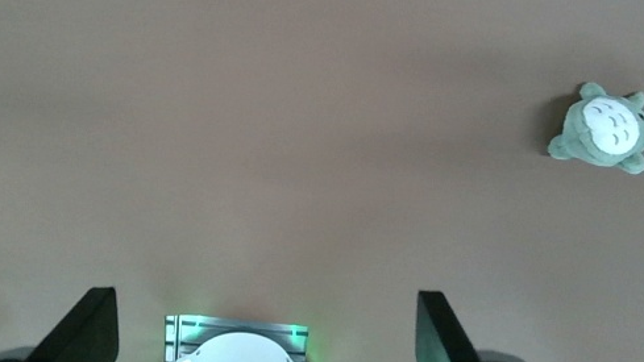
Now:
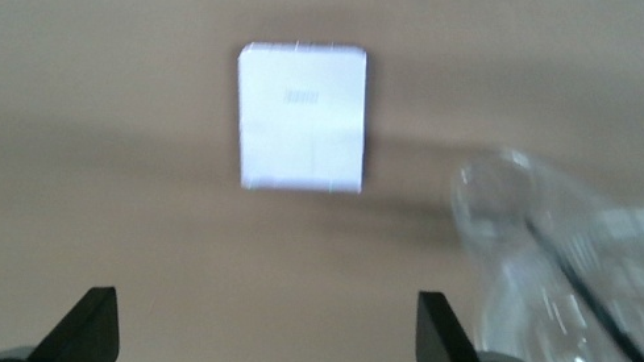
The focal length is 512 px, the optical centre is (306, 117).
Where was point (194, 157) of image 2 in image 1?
out of view
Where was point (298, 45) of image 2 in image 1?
out of view
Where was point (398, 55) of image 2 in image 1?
out of view
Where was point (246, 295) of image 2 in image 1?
out of view
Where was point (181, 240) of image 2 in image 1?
out of view
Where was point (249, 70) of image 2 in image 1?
out of view
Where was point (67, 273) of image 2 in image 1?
out of view
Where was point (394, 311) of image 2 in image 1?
out of view
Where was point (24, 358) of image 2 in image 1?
on the gripper
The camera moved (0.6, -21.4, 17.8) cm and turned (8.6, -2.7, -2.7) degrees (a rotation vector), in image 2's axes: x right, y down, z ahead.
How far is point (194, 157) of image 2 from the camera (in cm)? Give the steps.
Same point in image 1: out of view, so can't triangulate
Depth ≈ 32.5 cm
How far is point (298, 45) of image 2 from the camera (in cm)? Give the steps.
Same point in image 1: out of view, so can't triangulate
Depth ≈ 30.7 cm
